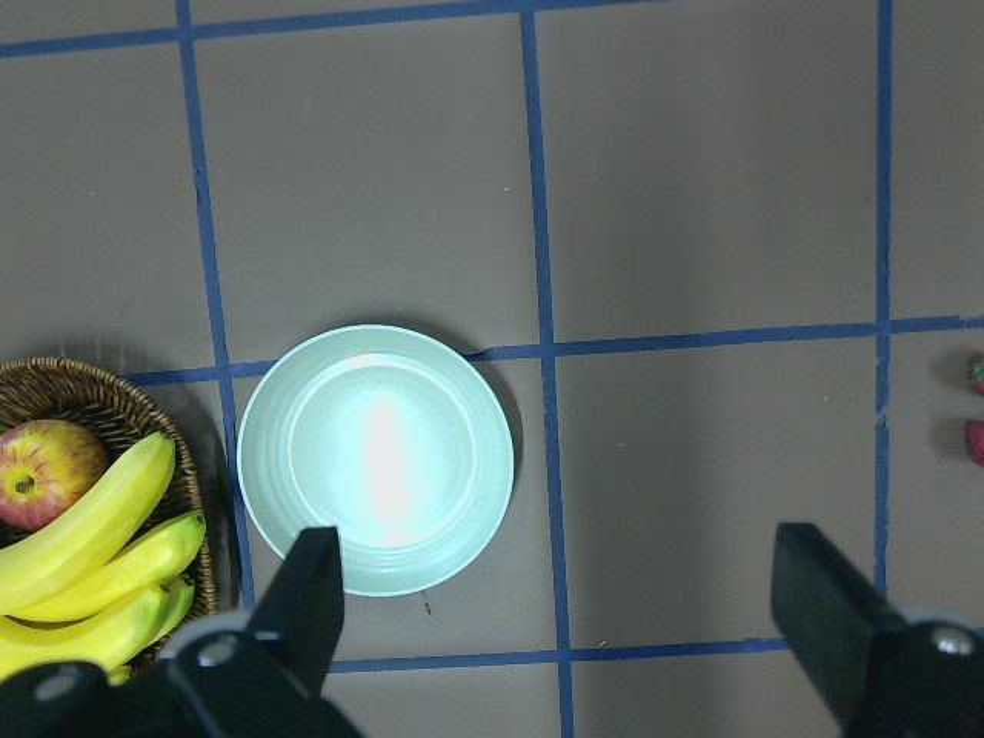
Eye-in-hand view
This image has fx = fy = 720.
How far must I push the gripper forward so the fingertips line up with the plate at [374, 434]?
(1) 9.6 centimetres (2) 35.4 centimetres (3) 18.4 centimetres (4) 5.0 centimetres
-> (2) 35.4 centimetres
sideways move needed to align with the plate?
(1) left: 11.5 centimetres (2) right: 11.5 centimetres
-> (1) left: 11.5 centimetres
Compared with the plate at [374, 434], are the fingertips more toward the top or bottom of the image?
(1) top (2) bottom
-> (2) bottom
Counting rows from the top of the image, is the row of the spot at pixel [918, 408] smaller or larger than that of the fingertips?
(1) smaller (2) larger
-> (1) smaller
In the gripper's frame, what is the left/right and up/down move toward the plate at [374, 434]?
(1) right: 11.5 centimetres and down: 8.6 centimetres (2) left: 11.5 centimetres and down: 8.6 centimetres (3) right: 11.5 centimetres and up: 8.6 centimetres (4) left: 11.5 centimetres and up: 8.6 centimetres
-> (2) left: 11.5 centimetres and down: 8.6 centimetres
